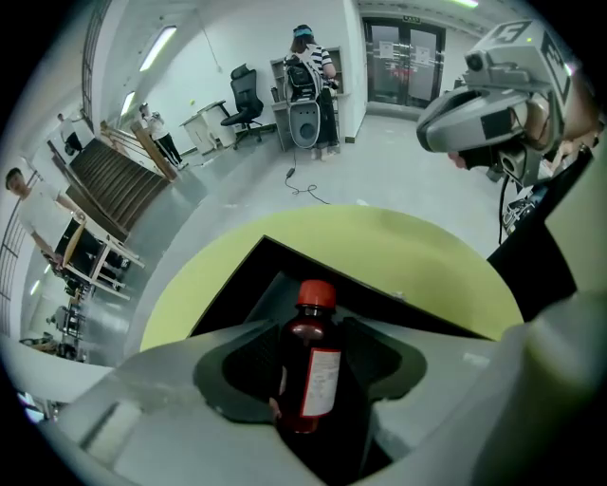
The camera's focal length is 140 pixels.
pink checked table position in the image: Can't see any pink checked table.
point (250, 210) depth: 1.3 m.
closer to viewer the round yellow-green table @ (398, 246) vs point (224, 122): The round yellow-green table @ (398, 246).
